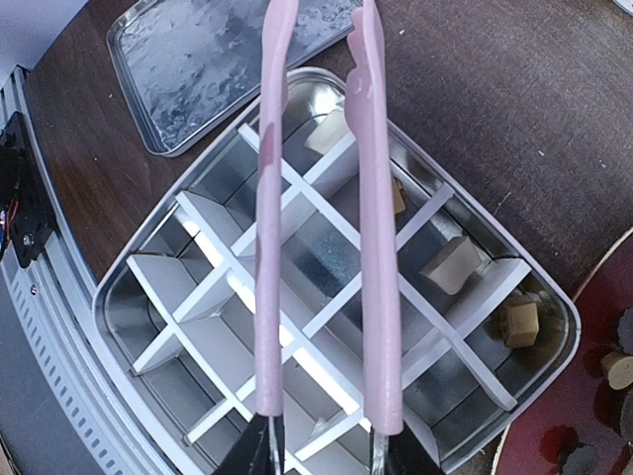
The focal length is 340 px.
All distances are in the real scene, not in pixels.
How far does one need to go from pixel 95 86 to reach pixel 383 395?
1.122 ft

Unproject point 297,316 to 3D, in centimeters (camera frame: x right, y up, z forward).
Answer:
(-1.1, -3.7, 14.8)

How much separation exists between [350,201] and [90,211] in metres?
0.21

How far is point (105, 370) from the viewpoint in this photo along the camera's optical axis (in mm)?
214

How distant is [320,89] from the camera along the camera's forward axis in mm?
150

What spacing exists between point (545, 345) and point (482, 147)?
0.378ft

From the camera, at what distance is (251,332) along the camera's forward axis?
0.19 metres

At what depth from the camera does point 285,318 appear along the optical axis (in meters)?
0.14

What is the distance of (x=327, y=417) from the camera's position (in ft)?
0.57

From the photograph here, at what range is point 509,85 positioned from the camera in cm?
17.7

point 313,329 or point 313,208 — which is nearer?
point 313,329

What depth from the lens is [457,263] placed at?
0.14 metres

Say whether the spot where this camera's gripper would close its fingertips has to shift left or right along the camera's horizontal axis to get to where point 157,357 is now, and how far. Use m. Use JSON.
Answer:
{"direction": "left", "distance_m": 0.090}

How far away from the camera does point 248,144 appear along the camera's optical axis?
16.5 cm

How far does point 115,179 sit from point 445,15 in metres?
0.28

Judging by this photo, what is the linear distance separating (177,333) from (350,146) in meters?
0.12

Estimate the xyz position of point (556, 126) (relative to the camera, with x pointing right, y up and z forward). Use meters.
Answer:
(0.149, 0.069, 0.169)

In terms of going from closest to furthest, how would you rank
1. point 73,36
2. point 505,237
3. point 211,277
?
point 505,237
point 211,277
point 73,36

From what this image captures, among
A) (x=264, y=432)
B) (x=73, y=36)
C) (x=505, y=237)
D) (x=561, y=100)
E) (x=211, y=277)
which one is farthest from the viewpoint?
(x=73, y=36)

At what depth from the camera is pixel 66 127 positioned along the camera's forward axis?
25.2cm

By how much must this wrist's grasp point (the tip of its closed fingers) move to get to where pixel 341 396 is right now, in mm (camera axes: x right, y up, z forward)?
(9, -34, 78)

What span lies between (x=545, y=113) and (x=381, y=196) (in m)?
0.18

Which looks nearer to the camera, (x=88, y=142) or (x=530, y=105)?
(x=530, y=105)

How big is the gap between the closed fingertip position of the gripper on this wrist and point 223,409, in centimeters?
7.3

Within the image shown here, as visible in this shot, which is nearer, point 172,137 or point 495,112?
point 495,112

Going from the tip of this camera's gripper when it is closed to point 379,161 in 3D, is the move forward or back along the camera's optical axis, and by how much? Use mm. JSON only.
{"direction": "back", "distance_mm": 18}

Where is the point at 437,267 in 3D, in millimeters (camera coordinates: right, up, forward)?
(53, -15, 147)
